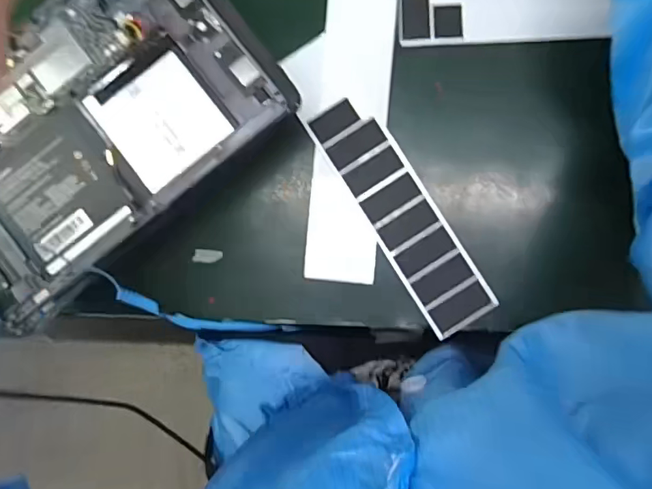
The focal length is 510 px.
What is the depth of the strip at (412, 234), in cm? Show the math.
Opposite edges: (330, 106), (471, 324)
True span ≈ 22.0 cm
Span in pixels = √((471 − 330)² + (324 − 106)²) = 260 px
Depth = focal length × true span ÷ span in pixels = 510 × 22.0 ÷ 260 = 43.2 cm
